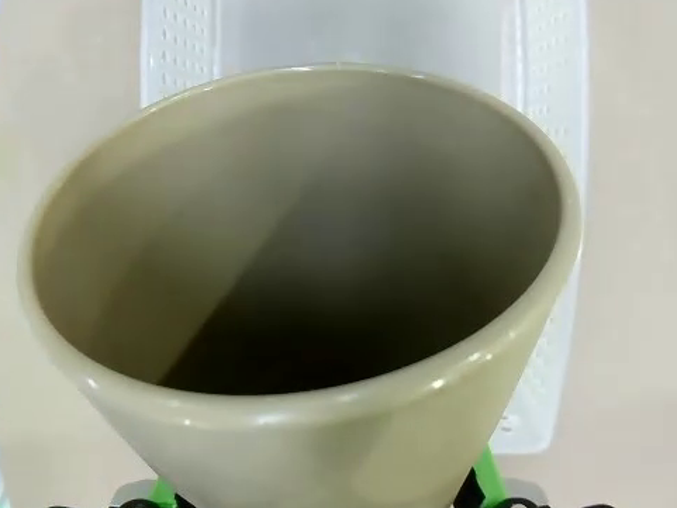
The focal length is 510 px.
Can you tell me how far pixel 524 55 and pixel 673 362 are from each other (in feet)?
0.777

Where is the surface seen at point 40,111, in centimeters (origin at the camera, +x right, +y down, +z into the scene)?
(-21.4, -10.6, 31.5)

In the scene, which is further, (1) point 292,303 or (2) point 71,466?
(2) point 71,466

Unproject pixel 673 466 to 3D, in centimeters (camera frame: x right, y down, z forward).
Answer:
(26.7, 16.2, 31.7)

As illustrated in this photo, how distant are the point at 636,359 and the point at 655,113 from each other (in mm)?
169

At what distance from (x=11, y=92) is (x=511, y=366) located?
39.3 centimetres

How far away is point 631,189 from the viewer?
29.5cm

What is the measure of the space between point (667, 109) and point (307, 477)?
0.346m

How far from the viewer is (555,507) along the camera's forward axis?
32.6 cm

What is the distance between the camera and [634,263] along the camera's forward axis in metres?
0.301

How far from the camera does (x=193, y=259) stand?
115 mm

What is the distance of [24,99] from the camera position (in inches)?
12.41

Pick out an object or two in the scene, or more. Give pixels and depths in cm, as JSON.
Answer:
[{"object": "basket", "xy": [546, 103], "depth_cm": 28.5}]

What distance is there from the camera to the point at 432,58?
0.294 meters

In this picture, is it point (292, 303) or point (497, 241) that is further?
point (292, 303)

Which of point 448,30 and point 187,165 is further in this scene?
point 448,30

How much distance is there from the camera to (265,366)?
14.3 cm

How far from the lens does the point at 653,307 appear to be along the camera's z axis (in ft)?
0.996
